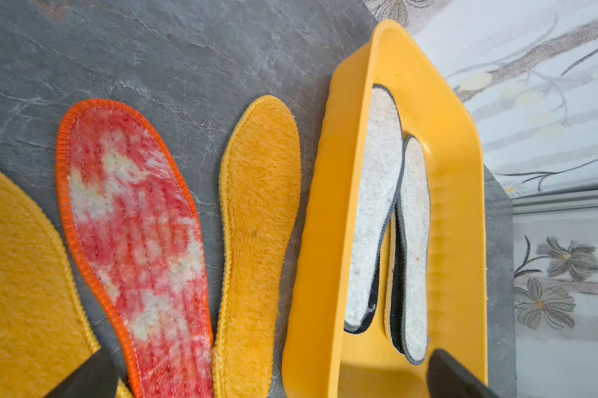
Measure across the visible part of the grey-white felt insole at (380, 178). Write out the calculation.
Actual size ~ 24.4 cm
Endpoints: (361, 326), (391, 94)
Size in the image = sqrt((391 - 361)**2 + (326 - 94)**2) = 234 px
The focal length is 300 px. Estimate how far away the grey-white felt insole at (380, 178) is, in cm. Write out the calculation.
Distance = focal length * actual size / size in the image = 300 * 24.4 / 234 = 31.3 cm
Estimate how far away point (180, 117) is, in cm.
21.5
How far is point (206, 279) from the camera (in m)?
0.212
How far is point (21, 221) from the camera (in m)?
0.149
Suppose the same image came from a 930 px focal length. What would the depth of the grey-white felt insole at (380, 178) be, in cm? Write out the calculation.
Distance = focal length * actual size / size in the image = 930 * 24.4 / 234 = 97.0 cm
